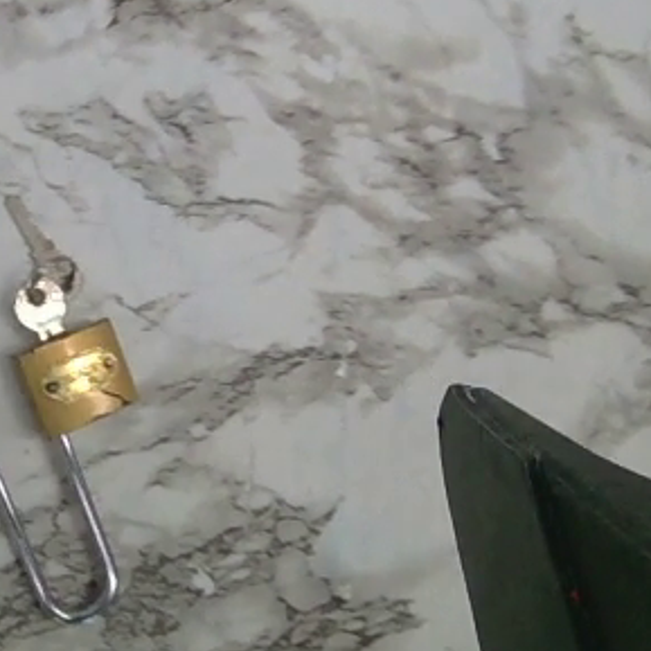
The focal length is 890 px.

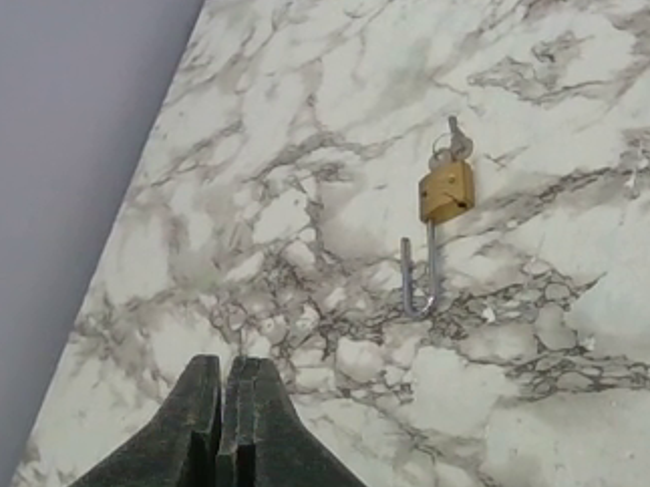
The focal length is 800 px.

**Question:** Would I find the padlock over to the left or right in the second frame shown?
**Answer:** right

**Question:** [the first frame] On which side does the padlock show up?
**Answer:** left

